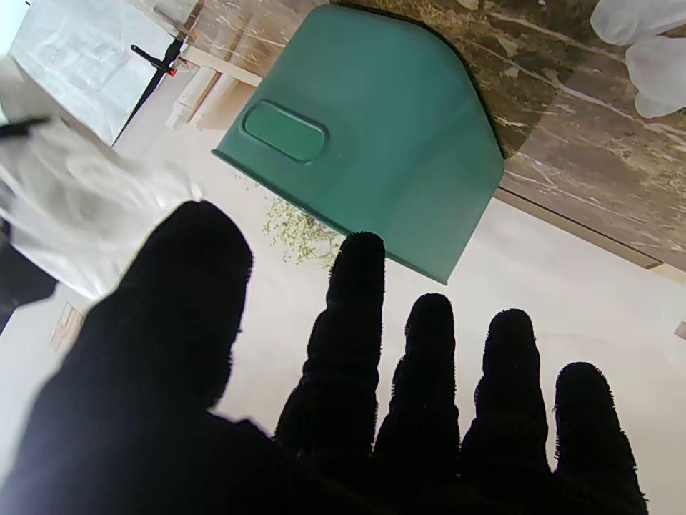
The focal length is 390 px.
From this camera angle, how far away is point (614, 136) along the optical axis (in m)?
0.237

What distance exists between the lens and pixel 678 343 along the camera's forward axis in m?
0.430

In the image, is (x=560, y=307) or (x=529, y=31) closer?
(x=529, y=31)

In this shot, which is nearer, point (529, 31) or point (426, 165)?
point (529, 31)

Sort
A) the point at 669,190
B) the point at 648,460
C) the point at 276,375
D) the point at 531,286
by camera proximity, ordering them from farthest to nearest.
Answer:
the point at 276,375
the point at 531,286
the point at 648,460
the point at 669,190

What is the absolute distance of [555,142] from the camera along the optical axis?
0.968 ft

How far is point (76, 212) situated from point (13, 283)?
45 millimetres

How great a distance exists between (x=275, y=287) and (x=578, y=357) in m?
0.518

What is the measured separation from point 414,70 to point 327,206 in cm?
10.5

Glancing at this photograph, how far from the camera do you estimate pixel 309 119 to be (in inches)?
10.34

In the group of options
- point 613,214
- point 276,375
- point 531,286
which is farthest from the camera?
point 276,375

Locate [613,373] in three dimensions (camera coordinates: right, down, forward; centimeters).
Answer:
(34.6, 14.8, 45.7)

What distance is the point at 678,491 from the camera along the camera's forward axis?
392mm

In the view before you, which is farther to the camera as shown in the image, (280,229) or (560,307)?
(280,229)

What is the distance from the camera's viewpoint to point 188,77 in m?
1.066

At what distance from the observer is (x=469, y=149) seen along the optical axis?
0.316 m

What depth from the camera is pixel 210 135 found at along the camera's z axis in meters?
0.936

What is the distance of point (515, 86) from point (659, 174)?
0.385 feet

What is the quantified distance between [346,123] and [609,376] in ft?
1.519

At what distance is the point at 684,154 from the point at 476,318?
383 mm

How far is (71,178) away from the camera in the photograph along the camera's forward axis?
0.623 ft

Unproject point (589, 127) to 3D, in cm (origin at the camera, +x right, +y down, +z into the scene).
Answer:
(16.7, -8.8, 24.6)

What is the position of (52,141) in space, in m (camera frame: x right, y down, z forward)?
(-0.129, -0.052, 0.193)
